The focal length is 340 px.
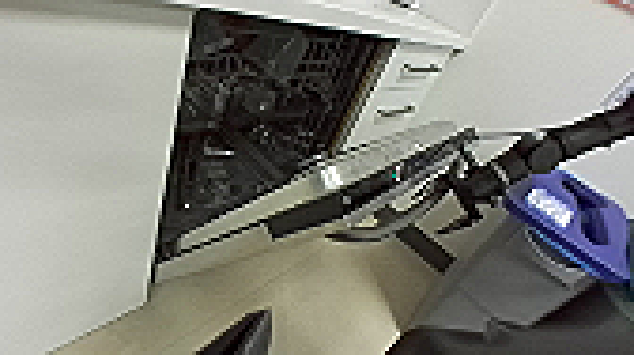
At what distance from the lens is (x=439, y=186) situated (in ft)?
2.238

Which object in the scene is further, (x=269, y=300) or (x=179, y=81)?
(x=269, y=300)

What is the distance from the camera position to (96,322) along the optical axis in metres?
0.829

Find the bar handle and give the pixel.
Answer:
(383, 220)

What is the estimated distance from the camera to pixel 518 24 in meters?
1.169

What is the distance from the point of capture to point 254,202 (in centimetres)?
57.8

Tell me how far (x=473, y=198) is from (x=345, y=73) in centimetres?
49.4

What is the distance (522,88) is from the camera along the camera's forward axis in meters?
1.205

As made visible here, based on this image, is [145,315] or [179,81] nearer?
[179,81]

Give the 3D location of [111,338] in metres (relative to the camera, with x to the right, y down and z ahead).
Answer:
(-0.526, 0.411, 0.876)

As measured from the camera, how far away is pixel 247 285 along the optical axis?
1.149 metres

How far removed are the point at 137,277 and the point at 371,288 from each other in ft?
2.803

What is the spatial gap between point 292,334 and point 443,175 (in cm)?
71.8

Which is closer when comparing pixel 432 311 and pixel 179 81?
pixel 179 81

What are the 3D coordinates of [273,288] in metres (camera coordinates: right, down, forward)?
(-0.148, 0.382, 1.176)

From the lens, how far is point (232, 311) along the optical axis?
1.058m

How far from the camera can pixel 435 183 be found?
0.652m

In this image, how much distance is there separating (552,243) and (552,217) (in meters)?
0.069
